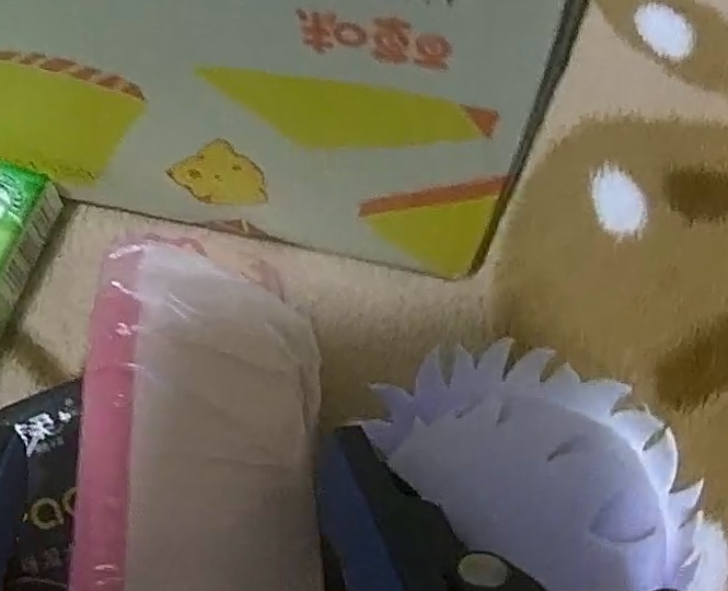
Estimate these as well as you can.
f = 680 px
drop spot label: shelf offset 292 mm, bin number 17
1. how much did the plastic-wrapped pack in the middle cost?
I can't tell its price from the photo.
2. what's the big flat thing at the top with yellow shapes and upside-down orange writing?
It's a printed box, partly out of frame.
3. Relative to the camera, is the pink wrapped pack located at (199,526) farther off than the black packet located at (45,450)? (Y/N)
N
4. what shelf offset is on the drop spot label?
The shelf offset is 292 mm.
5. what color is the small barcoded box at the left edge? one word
Green
